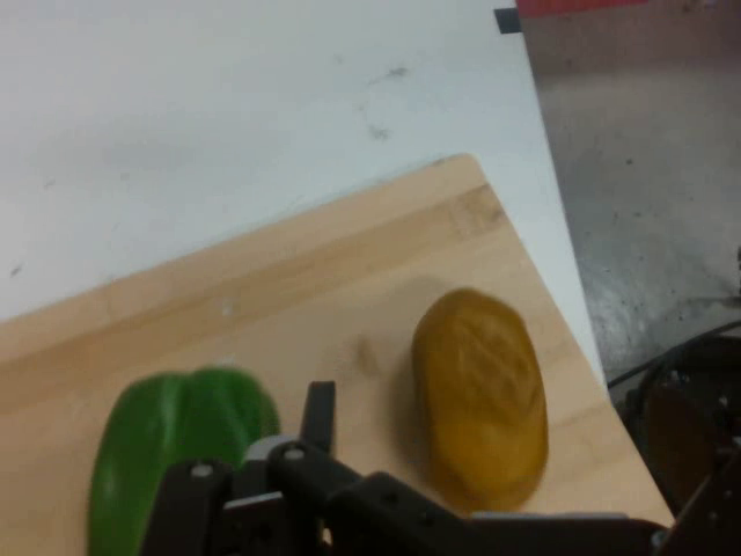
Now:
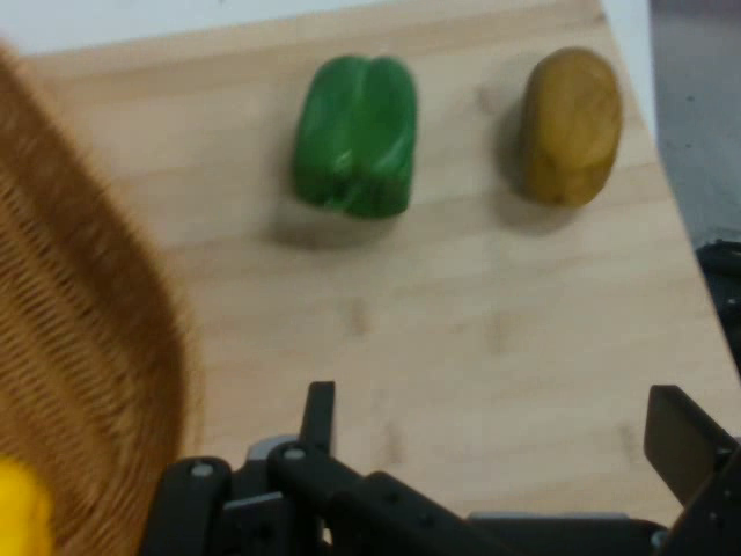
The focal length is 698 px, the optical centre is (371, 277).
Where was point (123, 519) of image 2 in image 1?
out of view
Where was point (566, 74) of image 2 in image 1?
[458, 345]
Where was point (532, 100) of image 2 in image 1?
[419, 384]
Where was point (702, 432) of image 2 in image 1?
on the gripper
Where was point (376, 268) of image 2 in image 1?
out of view
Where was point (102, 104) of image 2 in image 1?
out of view
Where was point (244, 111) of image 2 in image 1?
[45, 440]
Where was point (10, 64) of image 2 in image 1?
out of view
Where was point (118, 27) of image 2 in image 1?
out of view
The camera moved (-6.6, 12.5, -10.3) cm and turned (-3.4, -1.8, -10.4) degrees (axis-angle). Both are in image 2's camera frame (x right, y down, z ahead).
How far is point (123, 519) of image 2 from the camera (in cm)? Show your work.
In image 1: out of view, so can't triangulate
Depth by eye ≈ 34.0 cm
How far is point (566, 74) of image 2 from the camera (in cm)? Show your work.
In image 1: (458, 345)
Lens distortion: small
With the camera's turn undone = (458, 345) rotated by (3.4, 1.8, 10.4) degrees = (470, 320)
Parallax in y = 320 - 74 = 246 px
Pixels from centre = 320 - 277 = 43 px
Depth = (focal length * move down - pixels from centre * move ahead) / parallax = (698 * 12.5 - 43 * (-10.3)) / 246 = (8725 - (-442.9)) / 246 = 9167.9 / 246 = 37.3 cm
